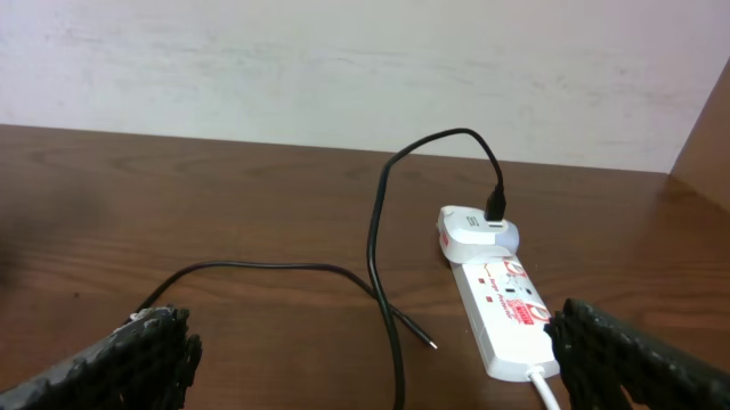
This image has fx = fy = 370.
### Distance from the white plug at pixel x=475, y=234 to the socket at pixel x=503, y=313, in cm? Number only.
7.4

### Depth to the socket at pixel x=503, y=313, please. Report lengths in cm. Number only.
28.8

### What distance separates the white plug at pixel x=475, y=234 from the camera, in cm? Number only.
33.3

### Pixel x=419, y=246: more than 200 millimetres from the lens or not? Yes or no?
Yes.

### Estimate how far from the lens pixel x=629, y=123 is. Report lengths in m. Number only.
0.597

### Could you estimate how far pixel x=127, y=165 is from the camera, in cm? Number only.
49.5

